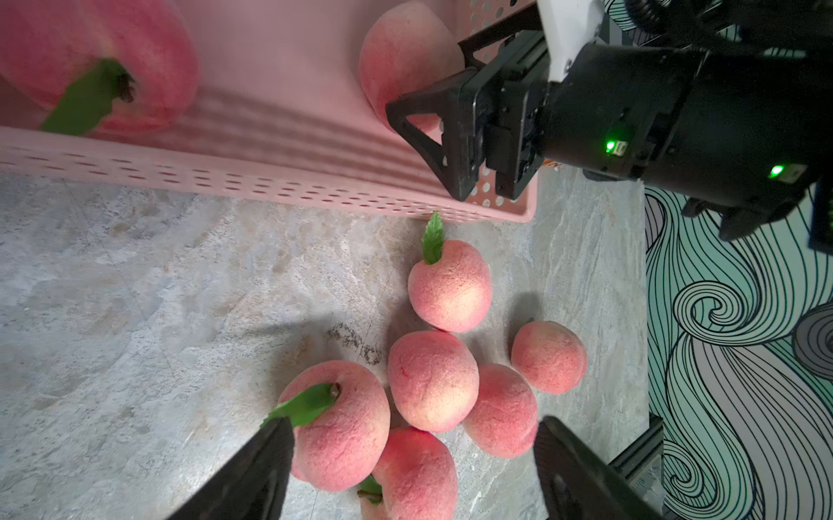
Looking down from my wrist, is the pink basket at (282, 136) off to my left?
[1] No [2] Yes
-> 2
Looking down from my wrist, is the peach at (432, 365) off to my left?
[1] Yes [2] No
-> 2
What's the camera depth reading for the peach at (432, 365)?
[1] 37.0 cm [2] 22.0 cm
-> 2
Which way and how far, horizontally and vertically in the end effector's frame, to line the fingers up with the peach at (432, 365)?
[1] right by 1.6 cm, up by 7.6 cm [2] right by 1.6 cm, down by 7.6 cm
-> 2
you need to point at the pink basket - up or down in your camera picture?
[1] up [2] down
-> 1
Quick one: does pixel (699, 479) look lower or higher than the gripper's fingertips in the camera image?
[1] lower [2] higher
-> 1
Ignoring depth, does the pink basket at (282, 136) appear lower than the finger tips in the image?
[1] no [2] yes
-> 1
